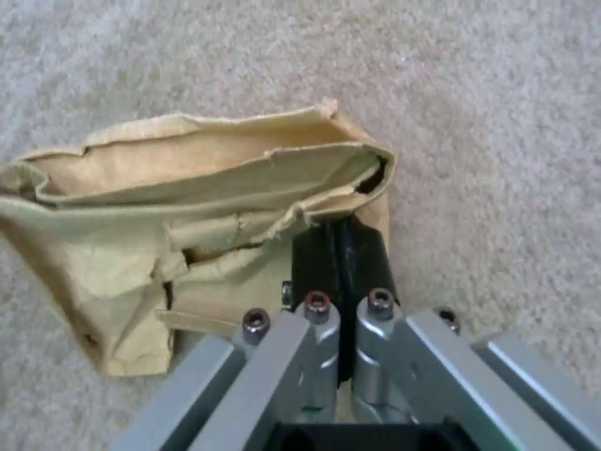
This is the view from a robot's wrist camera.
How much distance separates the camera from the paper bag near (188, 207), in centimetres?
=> 12.4 centimetres
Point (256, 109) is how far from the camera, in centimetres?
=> 16.6 centimetres
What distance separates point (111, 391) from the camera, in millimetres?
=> 143 millimetres
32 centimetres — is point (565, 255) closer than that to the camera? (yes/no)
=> yes
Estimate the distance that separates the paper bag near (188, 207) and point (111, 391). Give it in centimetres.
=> 8.0 centimetres
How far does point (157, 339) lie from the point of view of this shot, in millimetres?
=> 140 millimetres
